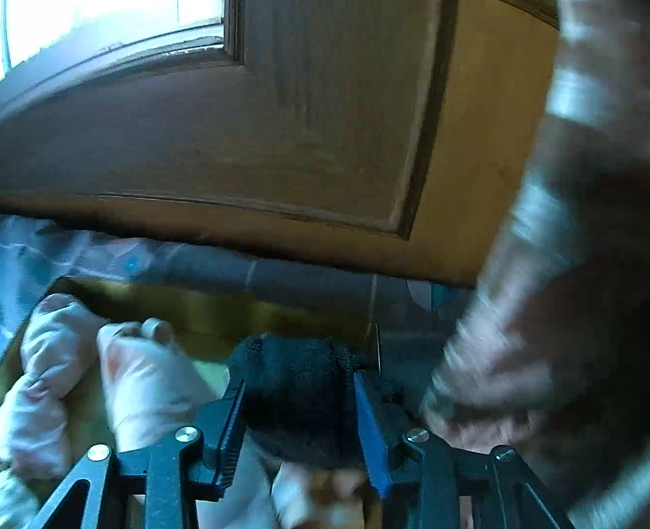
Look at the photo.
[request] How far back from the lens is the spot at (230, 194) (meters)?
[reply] It's 0.322 meters away.
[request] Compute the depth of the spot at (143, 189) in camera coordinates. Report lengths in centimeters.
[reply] Depth: 32.4 centimeters.
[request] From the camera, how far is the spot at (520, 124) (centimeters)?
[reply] Roughly 23.4 centimeters.
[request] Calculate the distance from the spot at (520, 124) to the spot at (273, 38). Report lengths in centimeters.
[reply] That's roughly 24.9 centimeters.
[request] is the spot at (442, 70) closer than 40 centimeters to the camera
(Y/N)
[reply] Y
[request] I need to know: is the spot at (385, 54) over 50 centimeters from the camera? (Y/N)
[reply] N
